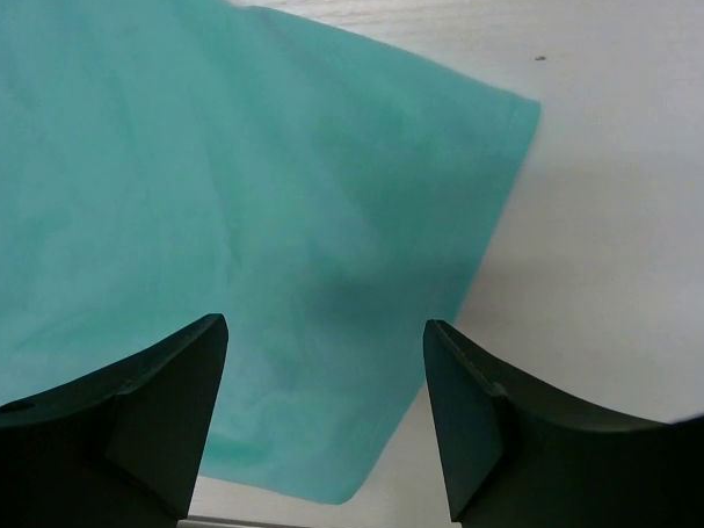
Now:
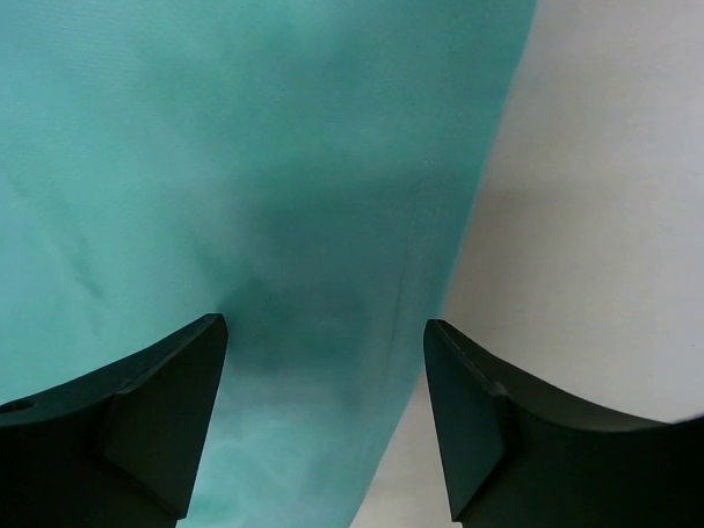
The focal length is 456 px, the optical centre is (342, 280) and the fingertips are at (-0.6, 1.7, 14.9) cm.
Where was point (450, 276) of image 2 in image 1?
[466, 291]
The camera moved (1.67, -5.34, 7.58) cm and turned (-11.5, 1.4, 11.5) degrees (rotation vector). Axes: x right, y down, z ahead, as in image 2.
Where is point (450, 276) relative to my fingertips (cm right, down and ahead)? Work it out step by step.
In image 1: (466, 291)
Lens distortion: small
Without the rotation = (466, 291) rotated by (11.5, -1.4, -11.5) degrees = (447, 175)
Parallax in y = 175 - 276 = -101 px
Pixels from centre = 175 - 280 = -105 px
Depth = (focal length * move down - pixels from centre * move ahead) / parallax = (456 * (-5.34) - (-105) * 7.58) / (-101) = (-2435.04 - (-795.9)) / (-101) = -1639.14 / (-101) = 16.2 cm
Right of the camera = (x - centre x) * depth / focal length = (450 - 342) * 16.2 / 456 = 3.8 cm
Down from the camera = (y - centre y) * depth / focal length = (276 - 280) * 16.2 / 456 = -0.1 cm
From the fingertips = (right, down, depth) - fingertips = (3.8, -0.1, 16.2) - (-0.6, 1.7, 14.9) = (4.4, -1.8, 1.3) cm
Would the fingertips close on that exact spot? no
